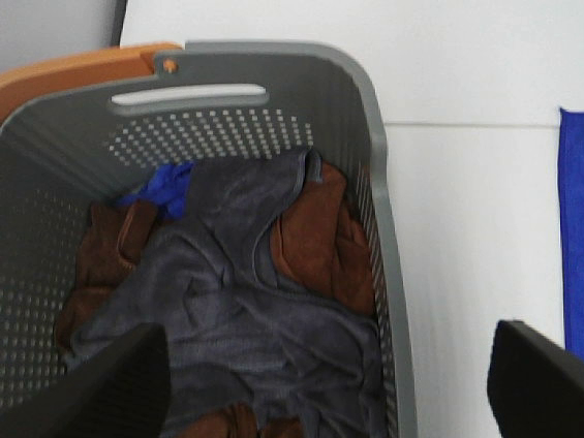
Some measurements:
**Question:** In this wrist-cam shot, is the grey basket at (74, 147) on the left or the right side of the fingers?
**Answer:** To reach the grey basket, the hand has to go left.

**Question:** Would the grey basket remain out ahead of the end effector after it moves 72 centimetres forward?
**Answer:** No.

